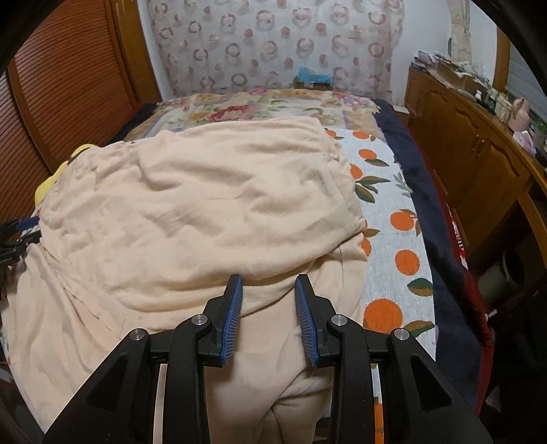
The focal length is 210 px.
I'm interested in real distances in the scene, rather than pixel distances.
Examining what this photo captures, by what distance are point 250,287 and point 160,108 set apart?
4.630 ft

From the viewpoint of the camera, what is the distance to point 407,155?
62.8 centimetres

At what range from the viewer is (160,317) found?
11.8 centimetres

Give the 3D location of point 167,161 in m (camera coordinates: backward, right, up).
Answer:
(-0.200, -0.108, 0.070)

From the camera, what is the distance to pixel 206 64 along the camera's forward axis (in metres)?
1.489

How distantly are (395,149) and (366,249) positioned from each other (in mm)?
731

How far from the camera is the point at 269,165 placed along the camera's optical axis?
0.587 feet

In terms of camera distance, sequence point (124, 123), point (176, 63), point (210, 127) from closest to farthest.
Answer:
1. point (210, 127)
2. point (124, 123)
3. point (176, 63)

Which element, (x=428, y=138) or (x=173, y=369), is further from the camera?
(x=428, y=138)

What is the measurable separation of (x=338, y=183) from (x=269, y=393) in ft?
0.473

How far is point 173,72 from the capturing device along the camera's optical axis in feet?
5.100

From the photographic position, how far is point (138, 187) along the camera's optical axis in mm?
208

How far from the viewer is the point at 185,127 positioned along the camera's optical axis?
92.0cm

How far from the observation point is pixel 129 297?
128 millimetres

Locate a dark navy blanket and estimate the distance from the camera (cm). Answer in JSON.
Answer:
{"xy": [417, 178], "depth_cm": 54.9}

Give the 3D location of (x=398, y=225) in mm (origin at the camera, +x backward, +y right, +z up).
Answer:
(-144, 103, 1)

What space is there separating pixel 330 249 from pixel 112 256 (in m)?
0.185

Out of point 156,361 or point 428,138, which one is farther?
point 428,138

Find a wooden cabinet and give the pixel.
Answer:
(462,137)
